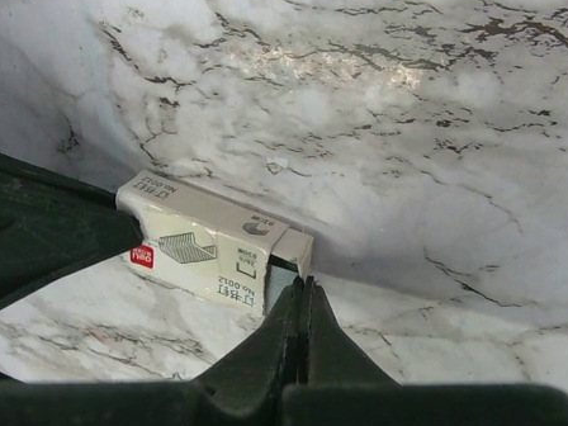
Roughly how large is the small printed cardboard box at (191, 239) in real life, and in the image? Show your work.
True size ≈ 5.4 cm
Edge pixels: (137, 218), (293, 278)
Apparent size = √((293 - 137)² + (278 - 218)²) = 167 px
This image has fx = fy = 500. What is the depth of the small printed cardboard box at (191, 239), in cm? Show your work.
Depth = focal length · true size / apparent size = 500 · 5.4 / 167 = 16.2 cm
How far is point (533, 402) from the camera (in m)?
0.033
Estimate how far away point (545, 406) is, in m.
0.033
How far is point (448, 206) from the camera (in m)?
0.129
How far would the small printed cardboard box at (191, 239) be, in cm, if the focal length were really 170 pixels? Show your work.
Depth = focal length · true size / apparent size = 170 · 5.4 / 167 = 5.5 cm
